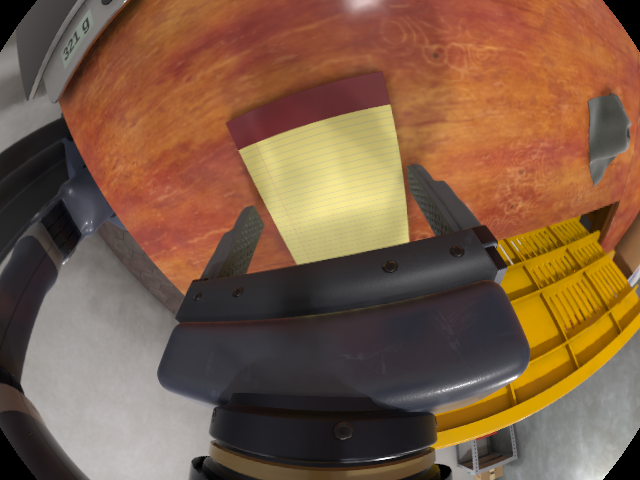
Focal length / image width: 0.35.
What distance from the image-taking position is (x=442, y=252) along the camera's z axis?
58 mm

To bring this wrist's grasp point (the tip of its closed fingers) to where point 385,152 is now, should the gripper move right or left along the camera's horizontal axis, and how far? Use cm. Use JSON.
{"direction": "right", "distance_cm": 3.7}

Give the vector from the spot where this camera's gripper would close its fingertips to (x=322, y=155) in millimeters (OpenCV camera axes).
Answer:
(-5, -26, -11)

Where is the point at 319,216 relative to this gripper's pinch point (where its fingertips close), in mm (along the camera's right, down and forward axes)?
(-7, 12, 21)

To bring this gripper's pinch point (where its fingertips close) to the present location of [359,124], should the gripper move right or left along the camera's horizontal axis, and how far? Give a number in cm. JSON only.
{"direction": "right", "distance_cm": 1.8}

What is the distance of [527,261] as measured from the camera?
8.92 inches

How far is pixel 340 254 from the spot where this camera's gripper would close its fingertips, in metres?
0.06

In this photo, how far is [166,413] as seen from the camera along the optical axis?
1.29m

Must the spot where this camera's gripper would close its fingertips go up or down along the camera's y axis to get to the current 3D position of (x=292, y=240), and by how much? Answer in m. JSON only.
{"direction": "down", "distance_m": 0.031}

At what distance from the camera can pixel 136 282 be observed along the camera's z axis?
1.52 m

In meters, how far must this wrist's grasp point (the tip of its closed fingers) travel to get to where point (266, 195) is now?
0.05

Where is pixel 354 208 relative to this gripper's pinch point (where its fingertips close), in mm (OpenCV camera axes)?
(19, 6, 14)

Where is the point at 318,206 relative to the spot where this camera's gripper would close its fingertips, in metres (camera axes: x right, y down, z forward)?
(-0.008, 0.005, 0.015)

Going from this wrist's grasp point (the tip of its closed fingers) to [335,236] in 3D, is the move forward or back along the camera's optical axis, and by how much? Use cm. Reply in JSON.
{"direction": "forward", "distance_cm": 3.3}

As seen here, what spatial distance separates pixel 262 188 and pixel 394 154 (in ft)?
0.32

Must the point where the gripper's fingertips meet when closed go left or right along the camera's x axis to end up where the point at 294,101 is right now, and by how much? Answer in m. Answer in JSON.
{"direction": "left", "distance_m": 0.022}

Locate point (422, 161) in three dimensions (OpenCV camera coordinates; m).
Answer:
(0.076, -0.058, 0.146)

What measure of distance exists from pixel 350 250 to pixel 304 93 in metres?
0.13

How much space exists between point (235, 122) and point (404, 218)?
0.474ft

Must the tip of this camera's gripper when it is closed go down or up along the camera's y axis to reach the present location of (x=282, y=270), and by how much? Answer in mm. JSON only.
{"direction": "down", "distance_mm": 41}
